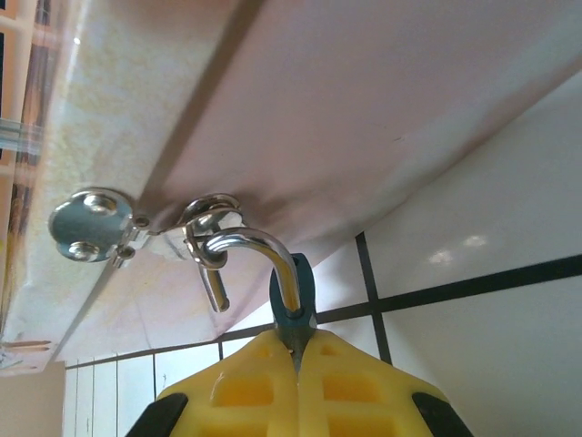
> The point at <250, 306> or the point at <235, 154>, farther from camera? Answer in a sentence.
The farther one is the point at <250, 306>.
> Less than 10 cm between the lens and the point at <35, 238>? (yes/no)
Yes.
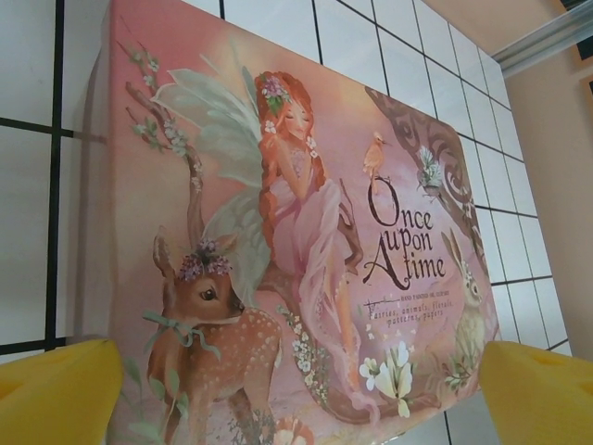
> The point at <370, 344> or the point at <395, 29>, farther from camera? Answer in a sentence.
The farther one is the point at <395, 29>.
> Less than 85 cm between the lens and the point at <377, 60>? (yes/no)
Yes.
